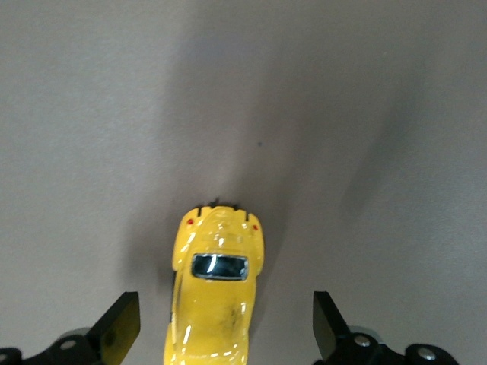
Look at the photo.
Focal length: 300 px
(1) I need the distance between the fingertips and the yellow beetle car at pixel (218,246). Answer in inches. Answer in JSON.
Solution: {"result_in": 1.7}
